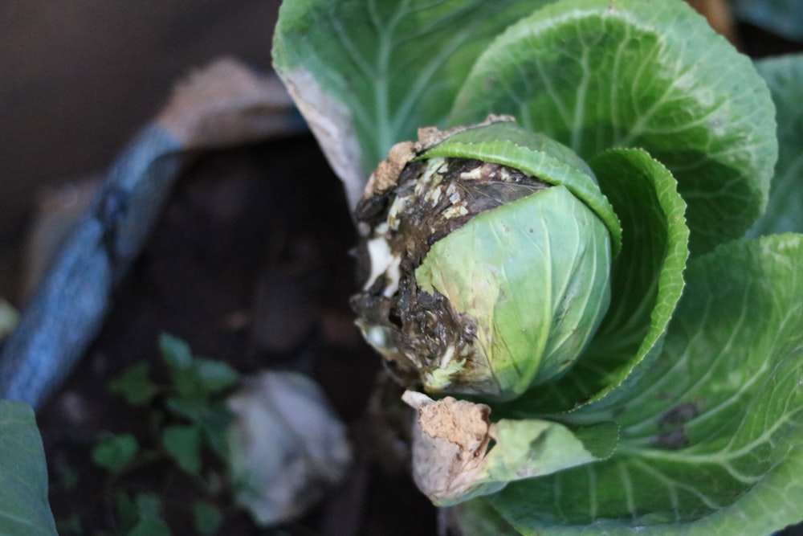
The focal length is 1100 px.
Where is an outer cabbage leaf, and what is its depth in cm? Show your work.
Location: (629, 286)
Edge pixels: (586, 409), (663, 168)
Size in pixels = sqrt((663 - 586)^2 + (409 - 168)^2) = 253 px
Real size ≈ 11.0 cm
Depth = focal length * real size / size in pixels = 1100 * 11.0 / 253 = 47.8 cm
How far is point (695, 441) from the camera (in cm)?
47.5
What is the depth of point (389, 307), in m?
0.458
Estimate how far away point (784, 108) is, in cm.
55.7
